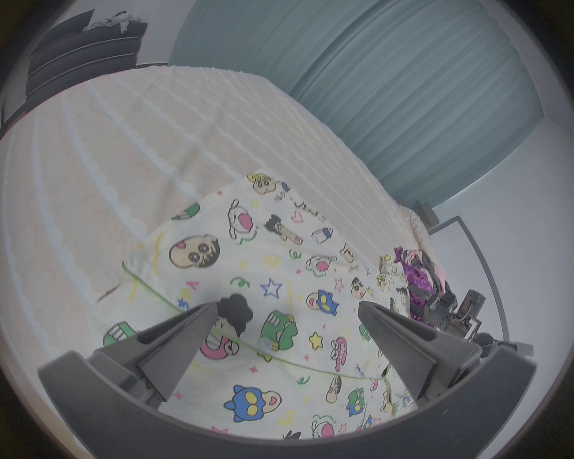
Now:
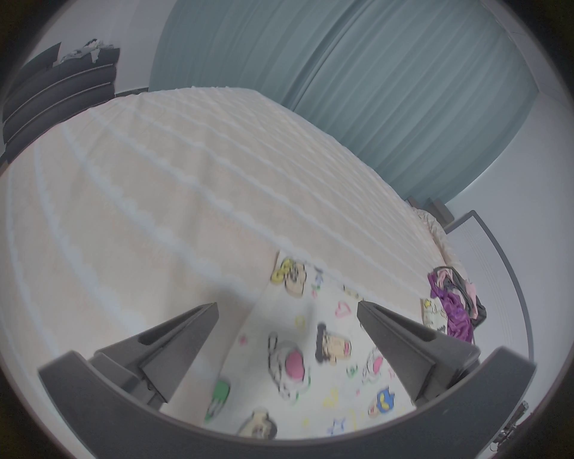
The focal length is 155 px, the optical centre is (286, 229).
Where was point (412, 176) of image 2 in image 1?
[402, 175]
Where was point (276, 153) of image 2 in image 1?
[270, 121]
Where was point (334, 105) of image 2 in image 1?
[335, 100]
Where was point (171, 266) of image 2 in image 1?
[190, 149]
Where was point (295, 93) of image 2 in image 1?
[302, 85]
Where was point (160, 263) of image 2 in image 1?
[184, 146]
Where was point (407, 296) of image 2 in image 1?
[363, 243]
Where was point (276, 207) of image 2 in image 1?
[259, 146]
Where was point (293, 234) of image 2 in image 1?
[266, 161]
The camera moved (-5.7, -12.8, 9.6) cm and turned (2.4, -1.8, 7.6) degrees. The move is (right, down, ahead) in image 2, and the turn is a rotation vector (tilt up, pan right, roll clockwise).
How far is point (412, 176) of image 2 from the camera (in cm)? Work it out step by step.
Match in image 1: (402, 175)
Lens distortion: too large to triangulate
Depth by eye ≈ 107.1 cm
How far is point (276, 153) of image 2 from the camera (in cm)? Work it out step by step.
Match in image 1: (270, 121)
Lens distortion: too large to triangulate
Depth by eye ≈ 33.5 cm
